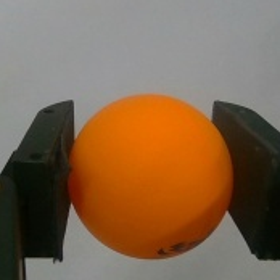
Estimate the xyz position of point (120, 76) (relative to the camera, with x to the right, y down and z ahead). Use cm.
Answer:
(-1.6, -4.8, 26.1)

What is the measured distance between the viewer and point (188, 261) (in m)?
0.202

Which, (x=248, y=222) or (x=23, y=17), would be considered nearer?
(x=248, y=222)

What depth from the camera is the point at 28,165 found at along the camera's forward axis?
0.242 feet

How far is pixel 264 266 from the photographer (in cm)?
20.8

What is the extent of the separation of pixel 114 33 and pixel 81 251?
0.175 metres

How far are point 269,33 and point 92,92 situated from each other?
171mm

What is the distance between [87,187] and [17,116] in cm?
16.5

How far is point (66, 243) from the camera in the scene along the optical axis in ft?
0.639

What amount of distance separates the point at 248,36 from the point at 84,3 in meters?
0.144

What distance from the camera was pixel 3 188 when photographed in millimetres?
70

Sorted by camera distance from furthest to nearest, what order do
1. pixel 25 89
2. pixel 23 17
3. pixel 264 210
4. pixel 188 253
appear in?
1. pixel 23 17
2. pixel 25 89
3. pixel 188 253
4. pixel 264 210

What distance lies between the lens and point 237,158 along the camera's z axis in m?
0.093

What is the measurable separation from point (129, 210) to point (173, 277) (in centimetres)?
13.2

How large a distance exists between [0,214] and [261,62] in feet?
0.895

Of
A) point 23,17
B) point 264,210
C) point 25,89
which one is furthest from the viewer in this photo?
point 23,17

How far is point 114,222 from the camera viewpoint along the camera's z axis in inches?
3.22

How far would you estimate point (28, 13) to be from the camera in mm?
280

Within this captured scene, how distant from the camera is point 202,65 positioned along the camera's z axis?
0.280m

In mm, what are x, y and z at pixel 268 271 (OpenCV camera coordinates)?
(72, 74, 207)

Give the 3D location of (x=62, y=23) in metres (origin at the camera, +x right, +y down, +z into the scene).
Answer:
(-0.065, -0.096, 0.280)

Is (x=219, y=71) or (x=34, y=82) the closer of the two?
(x=34, y=82)
